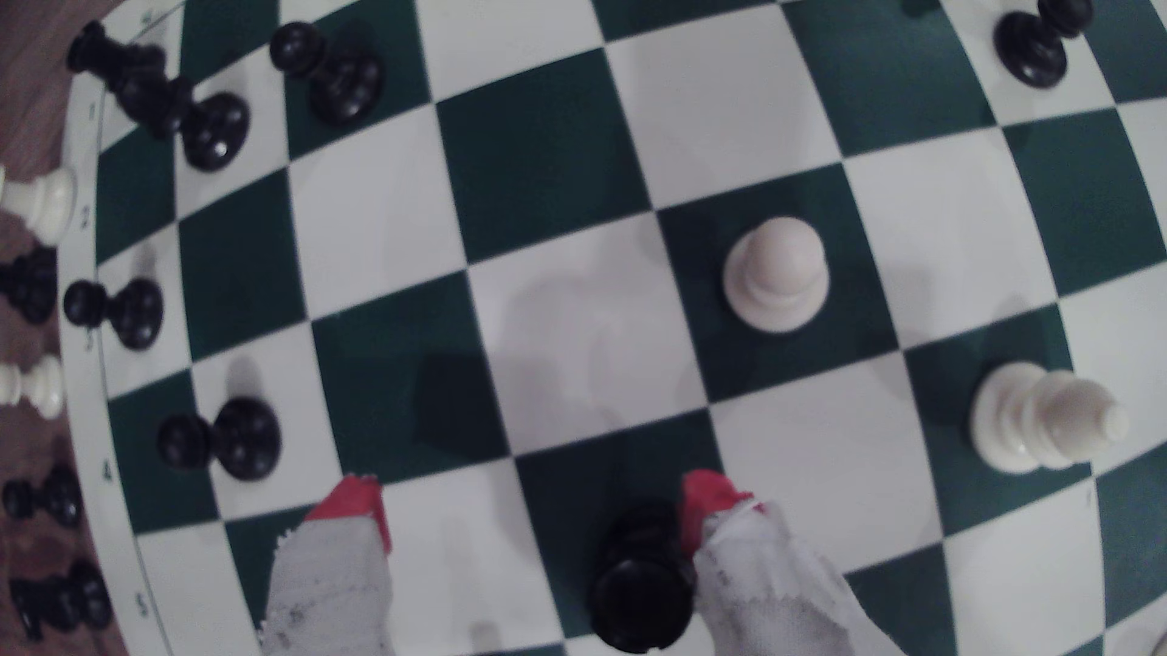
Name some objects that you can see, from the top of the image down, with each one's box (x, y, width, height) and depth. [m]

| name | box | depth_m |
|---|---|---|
| green and white chessboard | [60, 0, 1107, 656] | 0.141 |
| black chess piece | [269, 22, 115, 104] | 0.144 |
| black chess piece | [67, 22, 183, 150] | 0.148 |
| black chess pawn | [173, 77, 77, 94] | 0.148 |
| white chess piece | [0, 166, 77, 81] | 0.156 |
| white chess pawn | [723, 217, 106, 116] | 0.108 |
| black chess piece | [0, 247, 57, 78] | 0.155 |
| black chess piece | [63, 278, 101, 72] | 0.148 |
| white chess piece | [0, 354, 64, 66] | 0.154 |
| white chess piece | [970, 362, 161, 112] | 0.104 |
| black chess piece | [157, 397, 124, 84] | 0.138 |
| black chess piece | [2, 465, 80, 63] | 0.150 |
| black chess piece | [10, 561, 102, 80] | 0.134 |

